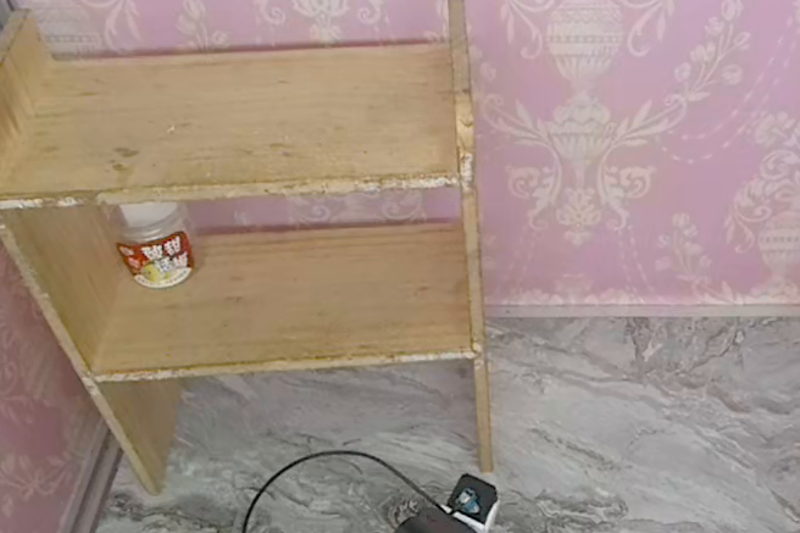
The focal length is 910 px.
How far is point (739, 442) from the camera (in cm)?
109.9
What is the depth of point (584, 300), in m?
1.266
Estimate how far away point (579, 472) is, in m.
1.070
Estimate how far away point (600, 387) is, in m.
1.154
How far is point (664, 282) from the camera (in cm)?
124.0
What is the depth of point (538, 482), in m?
1.059
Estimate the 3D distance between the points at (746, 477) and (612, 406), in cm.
18.6
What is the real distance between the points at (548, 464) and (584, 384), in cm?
13.4
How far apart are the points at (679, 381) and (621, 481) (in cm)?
17.8
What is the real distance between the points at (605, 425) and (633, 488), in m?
0.100
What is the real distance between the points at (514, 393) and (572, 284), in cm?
19.3
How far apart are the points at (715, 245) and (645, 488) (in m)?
0.353
